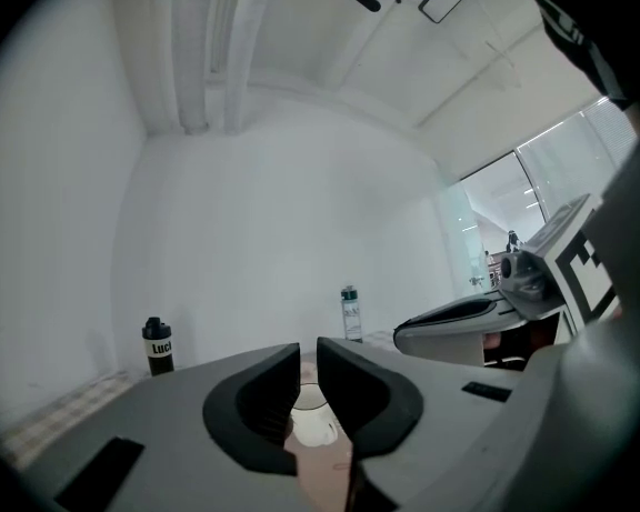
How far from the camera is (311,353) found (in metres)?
0.63

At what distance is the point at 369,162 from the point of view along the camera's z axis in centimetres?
109.4

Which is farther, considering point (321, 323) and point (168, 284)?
point (321, 323)

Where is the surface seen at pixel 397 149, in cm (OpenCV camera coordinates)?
(73.0, -99.6, 134.4)

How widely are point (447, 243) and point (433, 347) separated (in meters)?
1.63

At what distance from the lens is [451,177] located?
5.832 ft

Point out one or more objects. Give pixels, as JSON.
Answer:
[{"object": "cup", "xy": [311, 422]}]

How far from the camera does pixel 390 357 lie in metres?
0.07

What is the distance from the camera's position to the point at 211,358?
48.9 cm

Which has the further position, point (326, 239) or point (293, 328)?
point (326, 239)

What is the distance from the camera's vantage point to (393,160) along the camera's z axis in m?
1.25

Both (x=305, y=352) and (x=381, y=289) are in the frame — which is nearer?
(x=305, y=352)

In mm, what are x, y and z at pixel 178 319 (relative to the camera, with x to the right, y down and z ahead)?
(-512, 232, 472)

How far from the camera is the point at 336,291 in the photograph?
75.8cm

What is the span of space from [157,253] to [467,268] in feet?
7.77

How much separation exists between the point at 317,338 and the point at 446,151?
8.158ft

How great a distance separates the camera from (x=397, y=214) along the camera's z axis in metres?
1.07

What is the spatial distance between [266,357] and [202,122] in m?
1.09
